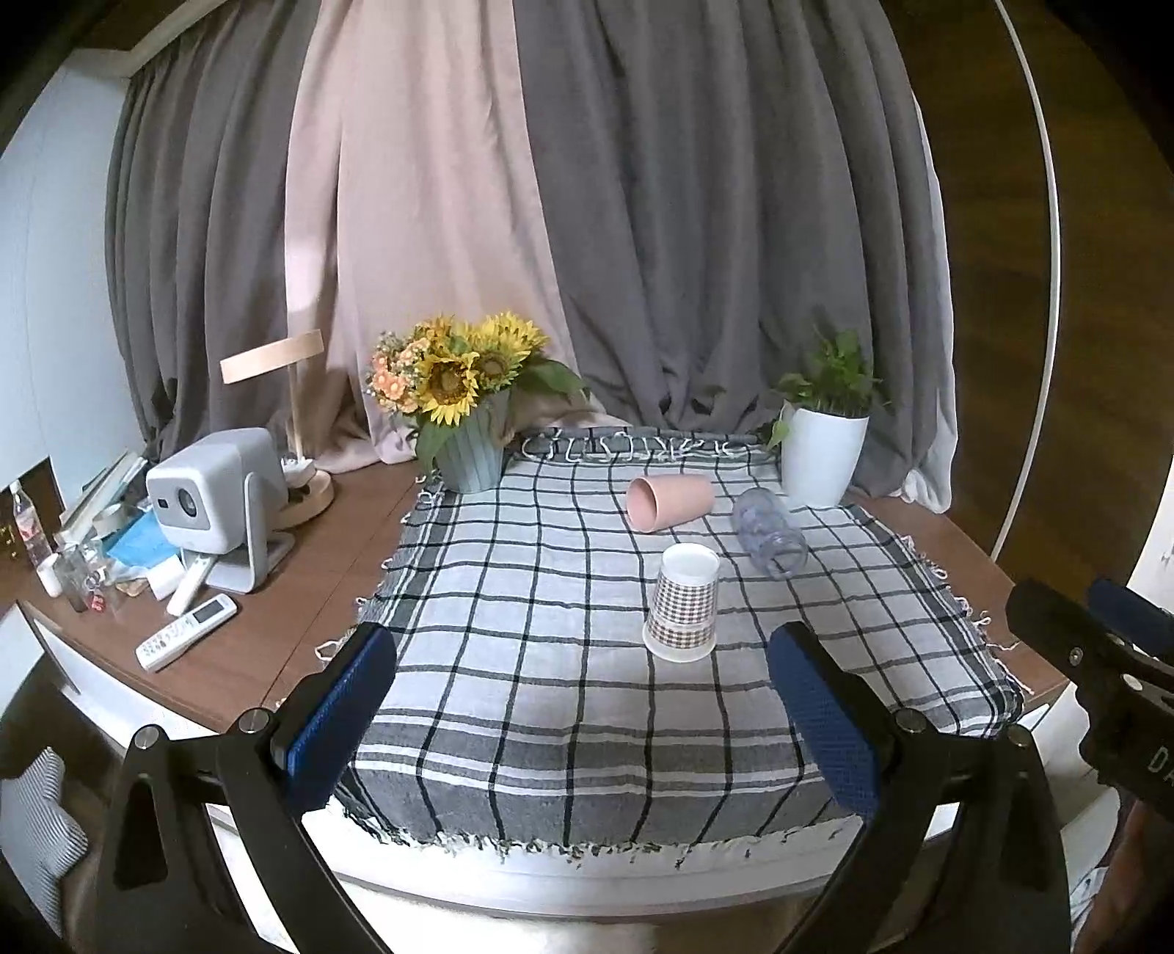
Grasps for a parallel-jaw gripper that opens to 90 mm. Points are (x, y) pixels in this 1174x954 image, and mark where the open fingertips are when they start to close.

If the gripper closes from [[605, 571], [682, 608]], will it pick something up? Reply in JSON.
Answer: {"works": false, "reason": "finger_hits_object"}

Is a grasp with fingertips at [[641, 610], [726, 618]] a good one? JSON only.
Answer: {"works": false, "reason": "slips"}

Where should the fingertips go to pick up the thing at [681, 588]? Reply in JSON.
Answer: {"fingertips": [[643, 586], [727, 597]]}

